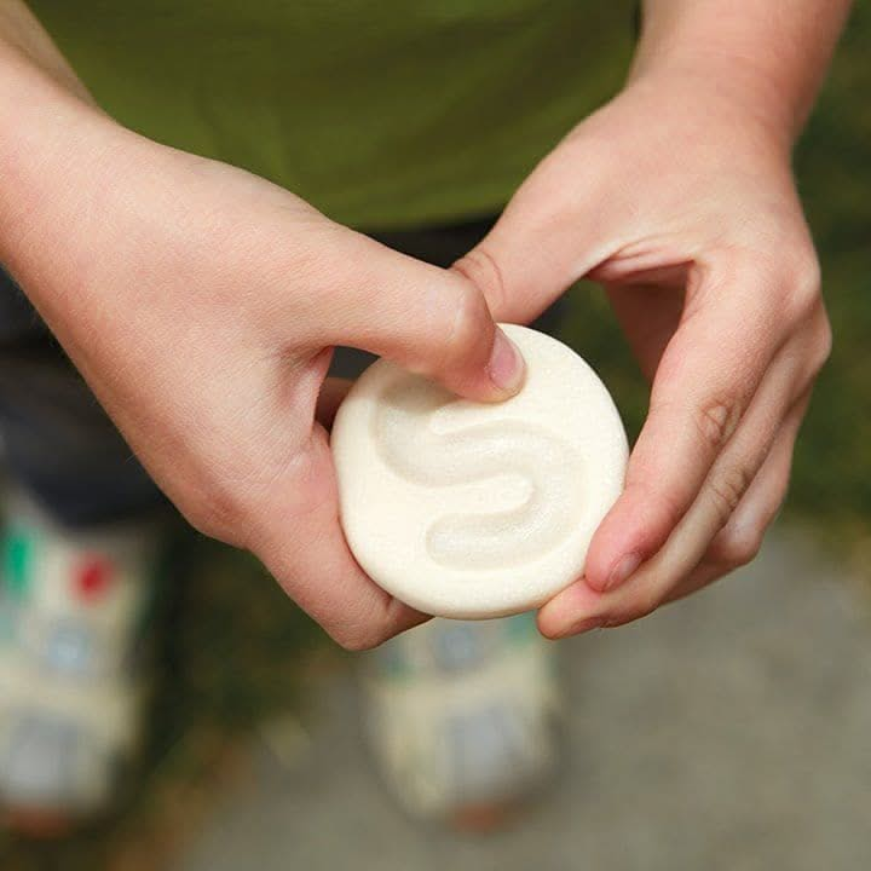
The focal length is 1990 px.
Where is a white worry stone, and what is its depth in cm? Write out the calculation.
Position in the image: (479, 482)
Edge pixels: (344, 525), (624, 436)
Size in the image = √((624 - 344)² + (525 - 436)²) = 294 px
True size ≈ 6.2 cm
Depth = focal length · true size / size in the image = 1990 · 6.2 / 294 = 42.0 cm
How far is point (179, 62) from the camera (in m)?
0.471
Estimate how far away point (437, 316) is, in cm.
38.6
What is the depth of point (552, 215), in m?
0.430
